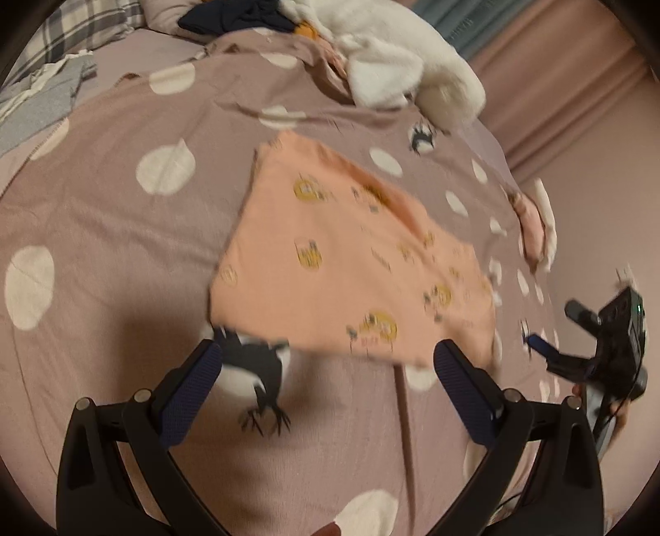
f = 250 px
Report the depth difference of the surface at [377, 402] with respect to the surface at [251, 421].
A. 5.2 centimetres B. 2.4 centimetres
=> A. 5.2 centimetres
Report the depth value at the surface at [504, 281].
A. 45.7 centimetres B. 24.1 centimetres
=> A. 45.7 centimetres
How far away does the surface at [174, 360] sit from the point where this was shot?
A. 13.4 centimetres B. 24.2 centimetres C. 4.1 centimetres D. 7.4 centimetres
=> A. 13.4 centimetres
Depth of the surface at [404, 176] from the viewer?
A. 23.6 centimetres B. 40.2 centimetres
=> B. 40.2 centimetres
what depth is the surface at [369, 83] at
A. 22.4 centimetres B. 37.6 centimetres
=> B. 37.6 centimetres
